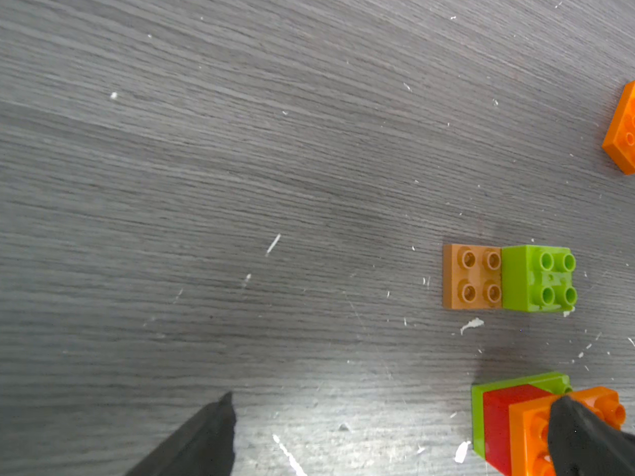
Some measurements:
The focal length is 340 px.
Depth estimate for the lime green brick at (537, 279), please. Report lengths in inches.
6.1 inches
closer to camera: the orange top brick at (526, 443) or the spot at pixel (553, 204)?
the orange top brick at (526, 443)
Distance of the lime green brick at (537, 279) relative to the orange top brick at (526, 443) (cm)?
7.0 centimeters
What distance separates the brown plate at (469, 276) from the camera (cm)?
16.8 centimeters
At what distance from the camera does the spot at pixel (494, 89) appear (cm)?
19.4 centimeters
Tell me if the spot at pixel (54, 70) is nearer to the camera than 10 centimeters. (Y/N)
N
